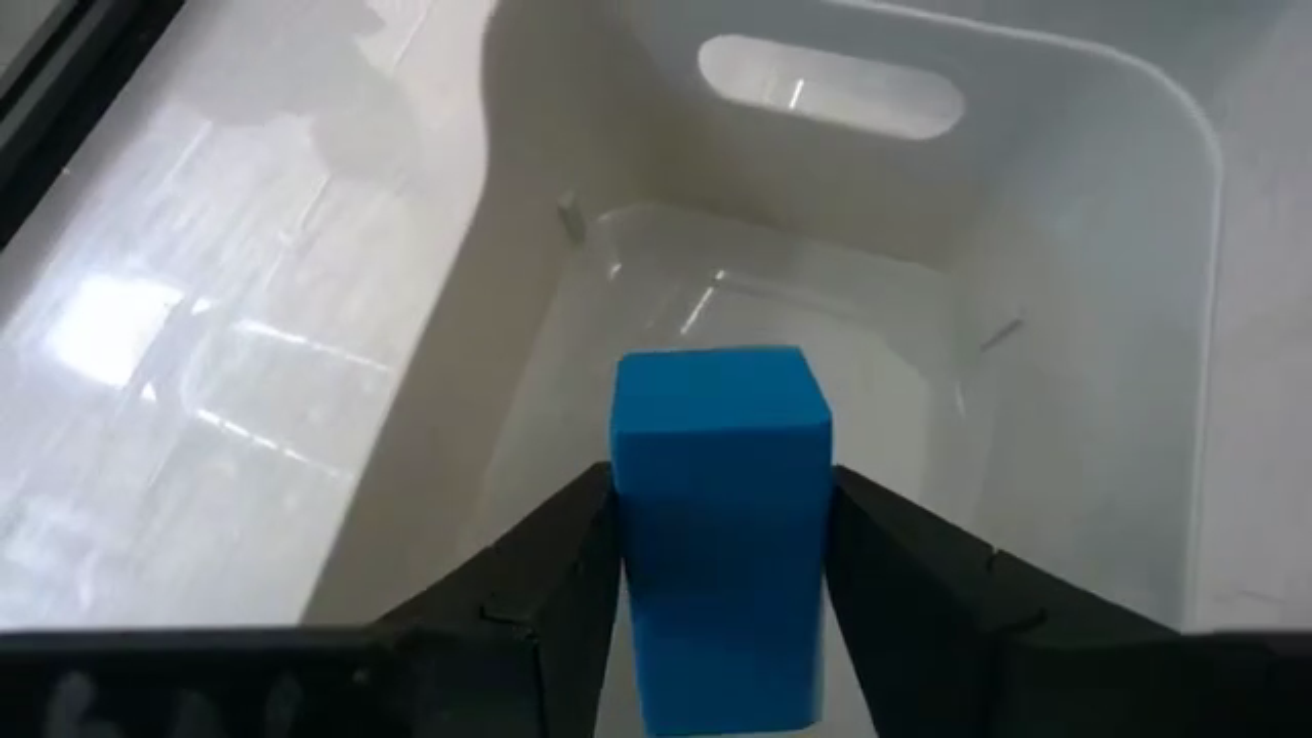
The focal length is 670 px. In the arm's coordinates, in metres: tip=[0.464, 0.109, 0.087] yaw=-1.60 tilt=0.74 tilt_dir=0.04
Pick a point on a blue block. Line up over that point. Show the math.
Blue block: pixel (718, 521)
Going straight down, the gripper lands at: (723, 491)
Gap right in the picture ≈ -0.001 m
Gap up in the picture ≈ -0.007 m
Picture right, in the arm's axes = (cos(yaw), sin(yaw)) = (cos(-1.60), sin(-1.60)) = (-0.029, -1.000)
Picture up, in the arm's axes = (-sin(yaw), cos(yaw)) = (1.000, -0.029)
Move = gap right × picture right + gap up × picture up = -0.001 × (-0.029, -1.000) + (-0.007) × (1.000, -0.029) = (-0.007, 0.001) m
New position = tip + move = (0.464, 0.109) + (-0.007, 0.001) = (0.457, 0.110) m
Length of the move = √((-0.007)² + 0.001²) = 0.007 m
Lined up to begin with (within 0.02 m)? 0.007 < 0.02, so yes
